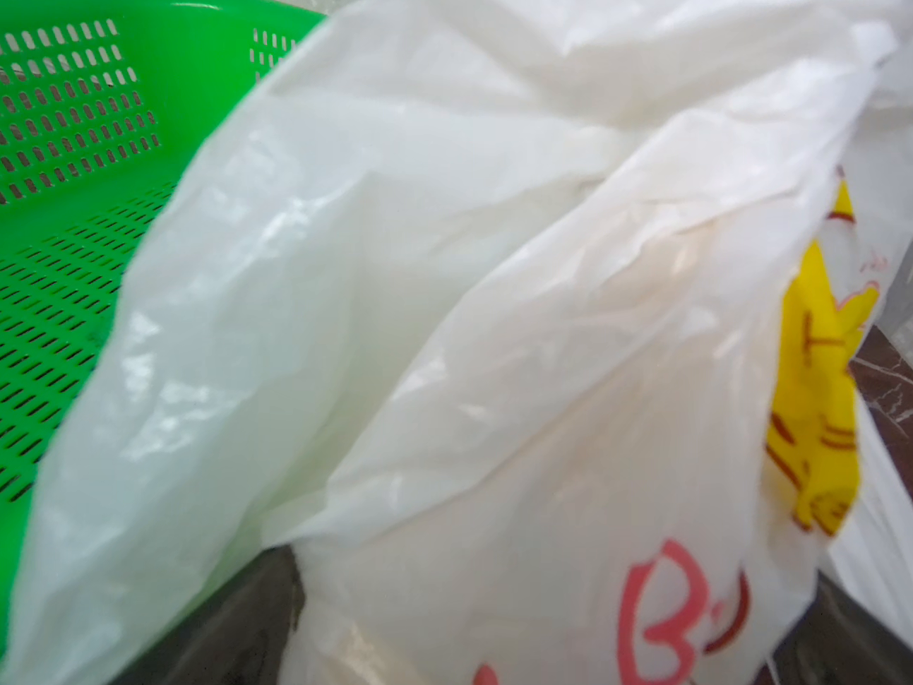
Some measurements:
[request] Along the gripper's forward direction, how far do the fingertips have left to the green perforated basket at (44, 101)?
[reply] 20.8 cm
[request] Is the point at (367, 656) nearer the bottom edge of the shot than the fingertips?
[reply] yes
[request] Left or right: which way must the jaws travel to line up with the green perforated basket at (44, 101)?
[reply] left
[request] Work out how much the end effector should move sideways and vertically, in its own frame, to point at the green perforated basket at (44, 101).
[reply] 26.2 cm left, 6.2 cm up
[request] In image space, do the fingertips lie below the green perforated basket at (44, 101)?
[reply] yes
